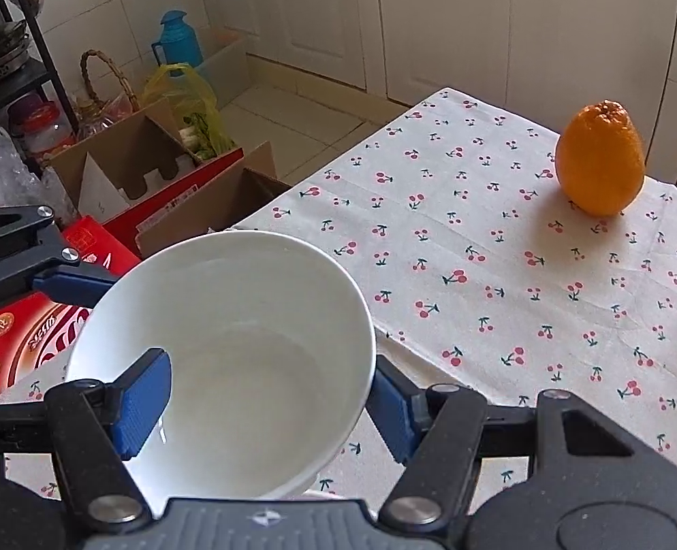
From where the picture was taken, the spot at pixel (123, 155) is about 3 ft away.
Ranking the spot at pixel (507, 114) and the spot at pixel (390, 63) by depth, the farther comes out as the spot at pixel (390, 63).
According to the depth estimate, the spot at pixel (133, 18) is 5 ft from the camera.
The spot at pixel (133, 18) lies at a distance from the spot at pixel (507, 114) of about 5 ft.
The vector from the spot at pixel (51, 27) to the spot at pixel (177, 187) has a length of 3 ft.
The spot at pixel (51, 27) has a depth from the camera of 4 ft.
